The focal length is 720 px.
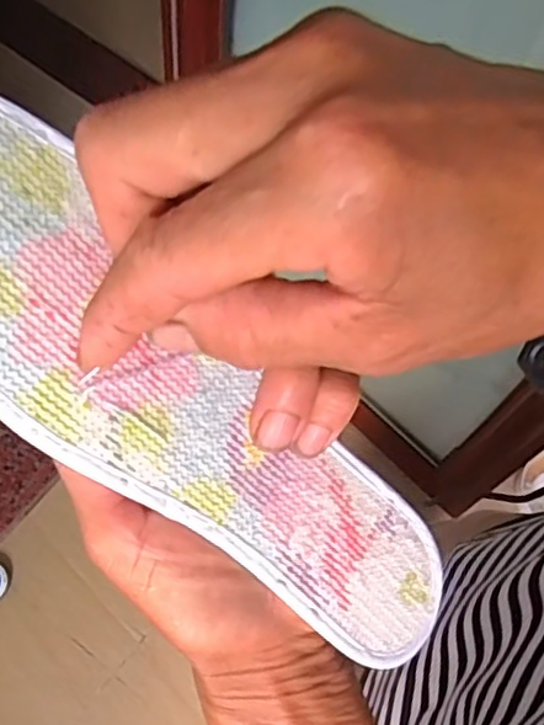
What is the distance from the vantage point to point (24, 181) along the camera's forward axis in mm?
197

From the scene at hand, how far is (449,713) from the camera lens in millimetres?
326

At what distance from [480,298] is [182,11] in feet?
3.090

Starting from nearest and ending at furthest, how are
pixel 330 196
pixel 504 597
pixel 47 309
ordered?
pixel 330 196
pixel 47 309
pixel 504 597

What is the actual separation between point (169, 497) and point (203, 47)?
0.917m

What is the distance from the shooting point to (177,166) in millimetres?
160

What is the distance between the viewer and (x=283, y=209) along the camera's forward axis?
140mm

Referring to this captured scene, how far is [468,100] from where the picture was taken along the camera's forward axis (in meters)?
0.152

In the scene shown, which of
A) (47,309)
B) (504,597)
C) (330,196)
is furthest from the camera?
(504,597)

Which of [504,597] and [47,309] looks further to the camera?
[504,597]

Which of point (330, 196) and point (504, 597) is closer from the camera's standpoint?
point (330, 196)

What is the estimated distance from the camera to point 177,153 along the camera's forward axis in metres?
0.159

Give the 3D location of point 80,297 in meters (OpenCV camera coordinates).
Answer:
(-0.052, -0.016, 0.197)

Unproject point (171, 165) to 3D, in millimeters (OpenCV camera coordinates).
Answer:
(-22, -39, 160)

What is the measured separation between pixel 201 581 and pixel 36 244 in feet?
0.335

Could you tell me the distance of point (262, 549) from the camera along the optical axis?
213 millimetres

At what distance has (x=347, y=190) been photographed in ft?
0.449

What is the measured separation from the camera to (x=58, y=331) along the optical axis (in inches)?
7.58

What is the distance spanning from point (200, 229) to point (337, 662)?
0.493 ft

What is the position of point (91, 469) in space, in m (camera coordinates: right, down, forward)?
(-0.049, 0.030, 0.191)
